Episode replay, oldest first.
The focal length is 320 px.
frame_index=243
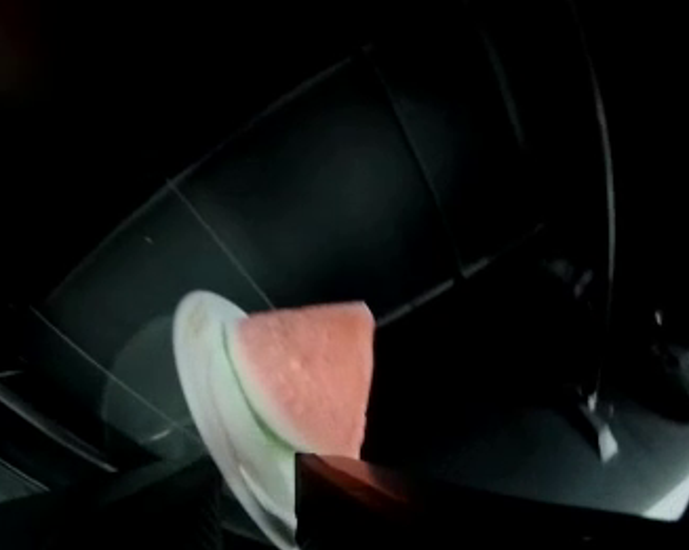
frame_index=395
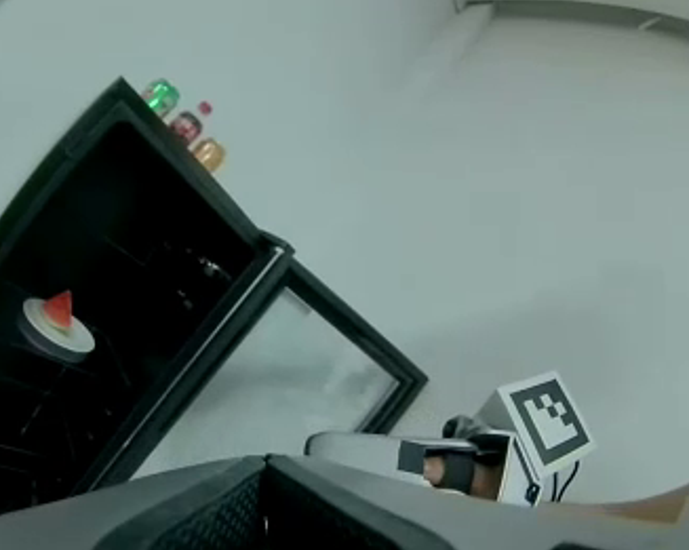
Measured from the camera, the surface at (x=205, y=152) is 61 cm away.
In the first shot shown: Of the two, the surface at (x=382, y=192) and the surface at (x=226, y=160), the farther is the surface at (x=382, y=192).
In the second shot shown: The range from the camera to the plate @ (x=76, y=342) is 44 cm.
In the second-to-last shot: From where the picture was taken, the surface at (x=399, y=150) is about 30 cm away.
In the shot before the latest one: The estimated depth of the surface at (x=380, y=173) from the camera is 31 cm.
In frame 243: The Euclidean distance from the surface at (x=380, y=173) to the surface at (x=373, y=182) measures 1 cm.
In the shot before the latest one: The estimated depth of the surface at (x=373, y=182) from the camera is 31 cm.
